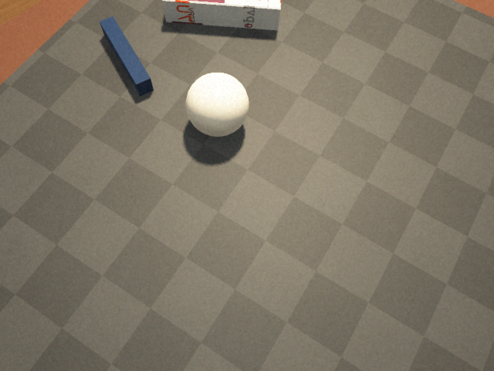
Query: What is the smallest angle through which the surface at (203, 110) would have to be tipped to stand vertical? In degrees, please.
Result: 40 deg.
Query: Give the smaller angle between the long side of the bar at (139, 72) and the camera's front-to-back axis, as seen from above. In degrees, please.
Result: 34 deg.
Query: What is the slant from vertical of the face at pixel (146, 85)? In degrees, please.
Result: 1 deg.
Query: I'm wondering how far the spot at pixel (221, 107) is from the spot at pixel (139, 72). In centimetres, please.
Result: 7.3 cm.
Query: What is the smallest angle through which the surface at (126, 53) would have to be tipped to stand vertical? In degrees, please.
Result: 90 deg.
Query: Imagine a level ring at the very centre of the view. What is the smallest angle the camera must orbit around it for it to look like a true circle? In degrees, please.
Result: 24 deg.
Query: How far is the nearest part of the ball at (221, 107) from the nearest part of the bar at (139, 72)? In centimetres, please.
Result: 3.2 cm.
